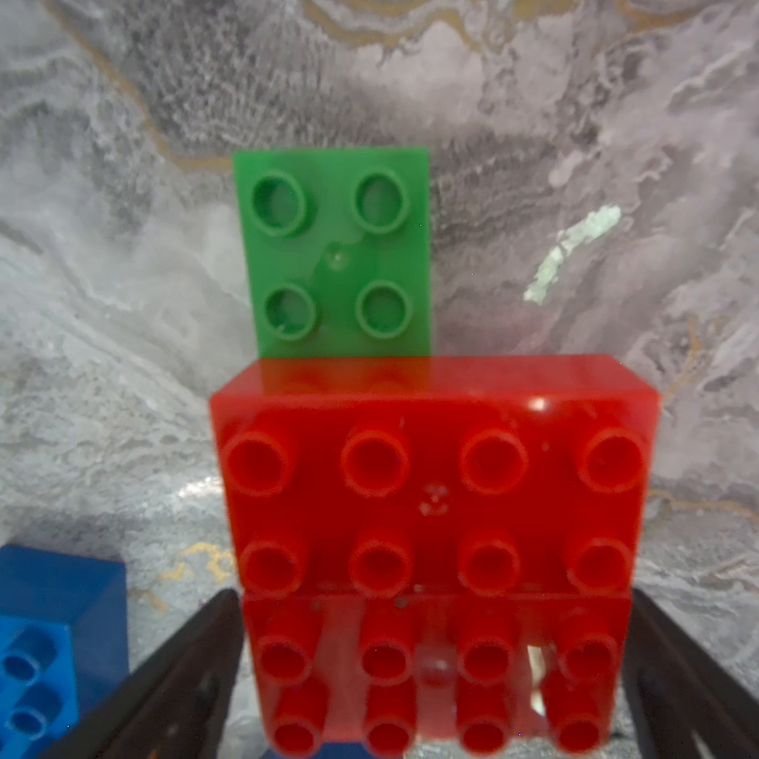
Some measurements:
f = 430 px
Which of the green brick near (333, 209) or the blue brick near (25, 649) would a right-to-left scan of the image pass over second? The blue brick
Would taping a card over the right half of the image leave the blue brick near (25, 649) mostly uncovered? Yes
